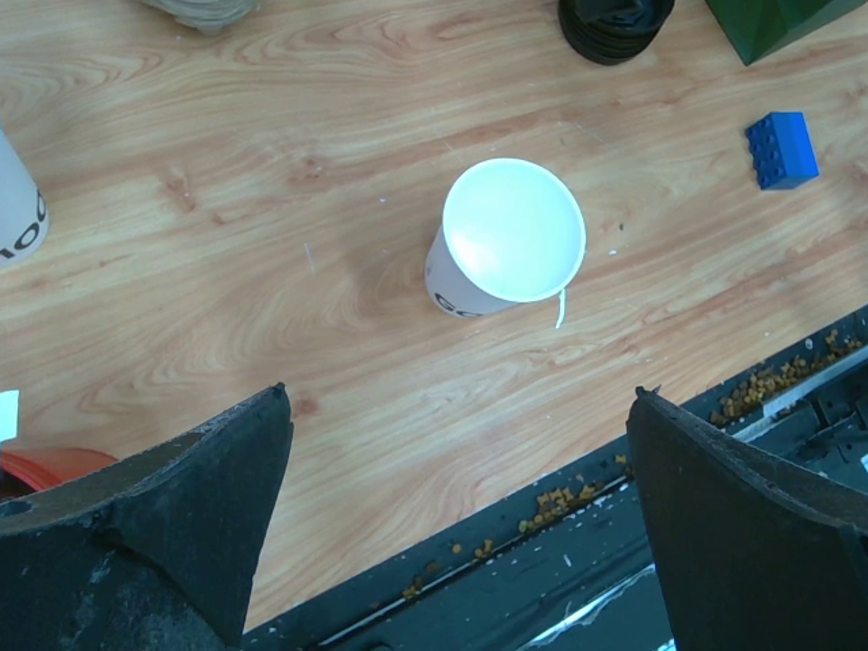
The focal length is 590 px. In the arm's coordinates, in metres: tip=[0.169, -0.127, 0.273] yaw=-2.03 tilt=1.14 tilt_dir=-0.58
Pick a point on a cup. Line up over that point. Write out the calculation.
Cup: pixel (503, 261)
Spot straight below the gripper: (353, 440)
Error right in the picture ≈ 0.070 m
Error up in the picture ≈ 0.100 m
Picture right, in the arm's axes = (cos(yaw), sin(yaw)) = (cos(-2.03), sin(-2.03)) = (-0.443, -0.896)
Picture up, in the arm's axes = (-sin(yaw), cos(yaw)) = (0.896, -0.443)
Move = error right × picture right + error up × picture up = 0.070 × (-0.443, -0.896) + 0.100 × (0.896, -0.443) = (0.059, -0.107) m
Goal = tip + move = (0.169, -0.127) + (0.059, -0.107) = (0.228, -0.234) m
Distance to move = √(0.059² + (-0.107)²) = 0.122 m
Lined up already (within 0.02 m)? 0.122 ≥ 0.02, so no
